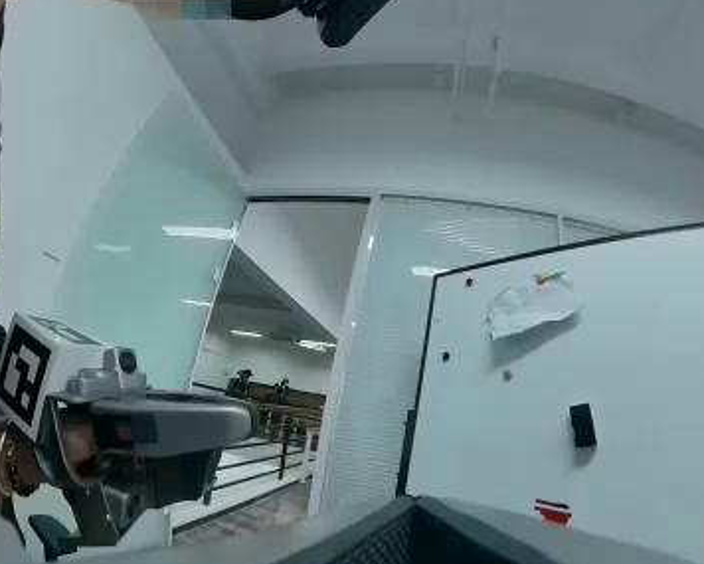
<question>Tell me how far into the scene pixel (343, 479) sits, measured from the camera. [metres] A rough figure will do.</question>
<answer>1.19 metres</answer>
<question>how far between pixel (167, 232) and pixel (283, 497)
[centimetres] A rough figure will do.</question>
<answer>264 centimetres</answer>
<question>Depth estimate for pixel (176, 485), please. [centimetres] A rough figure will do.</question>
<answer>18 centimetres</answer>
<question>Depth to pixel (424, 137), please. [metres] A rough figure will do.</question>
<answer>2.25 metres</answer>
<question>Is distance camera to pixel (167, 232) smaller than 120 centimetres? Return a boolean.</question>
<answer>false</answer>
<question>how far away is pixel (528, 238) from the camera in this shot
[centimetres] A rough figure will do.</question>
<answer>162 centimetres</answer>
